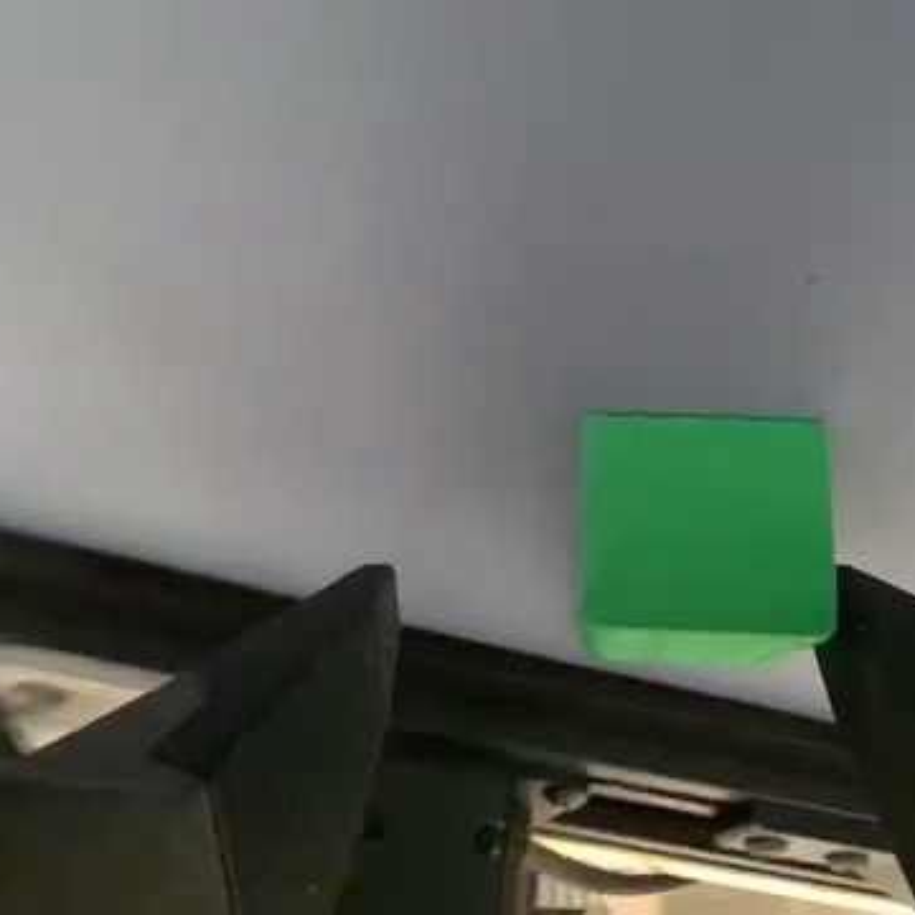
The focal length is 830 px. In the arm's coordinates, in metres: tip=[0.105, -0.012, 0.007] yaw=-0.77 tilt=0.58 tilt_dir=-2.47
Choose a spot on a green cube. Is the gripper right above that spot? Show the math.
Green cube: pixel (702, 532)
Going straight down, the gripper lands at: (609, 608)
Gap right in the image ≈ 0.010 m
Gap up in the image ≈ 0.013 m
Image right, in the arm's axes = (cos(yaw), sin(yaw)) = (cos(-0.77), sin(-0.77)) = (0.718, -0.696)
Image up, in the arm's axes = (-sin(yaw), cos(yaw)) = (0.696, 0.718)
Move = gap right × image right + gap up × image up = 0.010 × (0.718, -0.696) + 0.013 × (0.696, 0.718) = (0.016, 0.002) m
Target = tip + move = (0.105, -0.012) + (0.016, 0.002) = (0.121, -0.010) m
Distance to move = √(0.016² + 0.002²) = 0.016 m
Lined up (within 0.02 m)? 0.016 < 0.02, so yes
